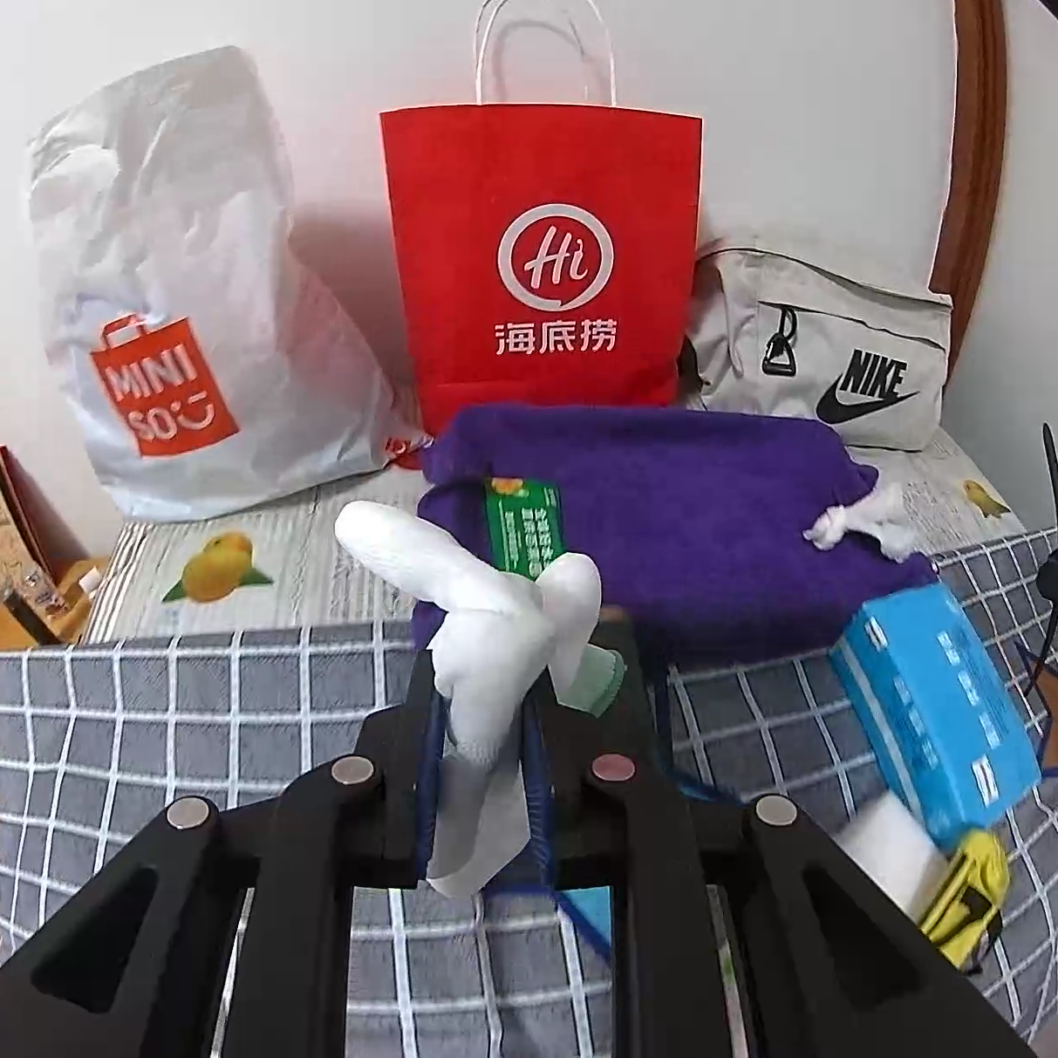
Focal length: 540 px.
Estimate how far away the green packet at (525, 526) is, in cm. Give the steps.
True size: about 5.2 cm
Endpoints: (488, 532), (561, 521)
Size in the image = sqrt((561 - 488)^2 + (532 - 521)^2) = 74 px
Distance from the camera = focal length * true size / size in the image = 540 * 5.2 / 74 = 37.9 cm
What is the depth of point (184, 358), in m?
0.275
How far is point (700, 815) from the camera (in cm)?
7.2
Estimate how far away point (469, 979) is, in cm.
17.6
